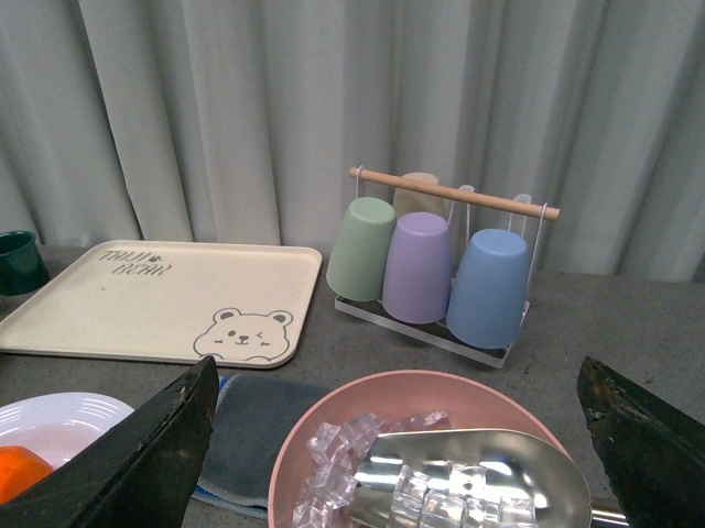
Which of the pink bowl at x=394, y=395 and the plate at x=60, y=424 sits nearer to my fingertips?
=> Of the two candidates, the pink bowl and the plate at x=60, y=424, the one nearest the TCP is the pink bowl.
Which of the orange and the scoop sits nearer to my fingertips?
=> Of the two candidates, the orange and the scoop, the one nearest the TCP is the scoop.
